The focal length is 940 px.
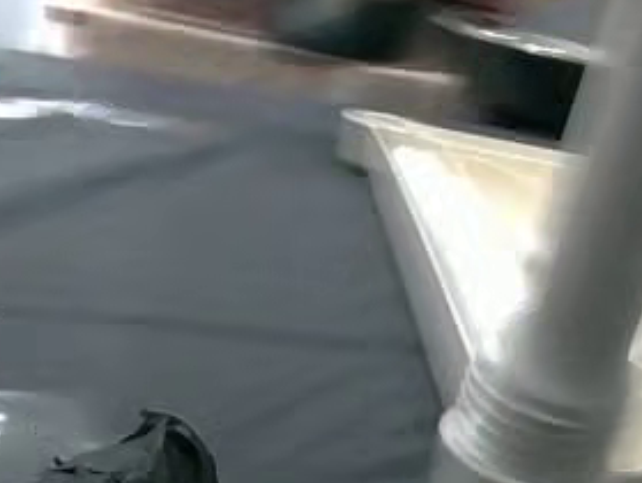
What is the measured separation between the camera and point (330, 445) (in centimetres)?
35.9

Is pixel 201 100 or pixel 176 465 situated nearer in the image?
pixel 176 465

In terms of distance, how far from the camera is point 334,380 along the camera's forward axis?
41.1 centimetres

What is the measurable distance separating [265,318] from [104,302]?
2.94 inches

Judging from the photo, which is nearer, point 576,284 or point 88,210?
point 576,284

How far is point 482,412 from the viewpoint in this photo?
0.961ft

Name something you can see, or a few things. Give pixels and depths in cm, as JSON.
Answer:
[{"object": "upright leg", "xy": [592, 272], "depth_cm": 25.6}]

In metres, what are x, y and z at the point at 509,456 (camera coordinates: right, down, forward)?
(0.059, 0.067, 0.284)

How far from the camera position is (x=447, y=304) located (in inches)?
16.07

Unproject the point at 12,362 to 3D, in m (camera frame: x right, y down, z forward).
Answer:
(-0.121, 0.049, 0.386)

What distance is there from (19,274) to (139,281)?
54 mm

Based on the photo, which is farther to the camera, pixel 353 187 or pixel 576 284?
pixel 353 187

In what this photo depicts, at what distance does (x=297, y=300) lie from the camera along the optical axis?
49.1cm

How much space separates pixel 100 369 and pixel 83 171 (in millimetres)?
267

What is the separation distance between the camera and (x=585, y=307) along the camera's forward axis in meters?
0.262

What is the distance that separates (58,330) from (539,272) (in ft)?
0.754

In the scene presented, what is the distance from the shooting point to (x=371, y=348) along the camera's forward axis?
446 millimetres

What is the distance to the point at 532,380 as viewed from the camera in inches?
10.92
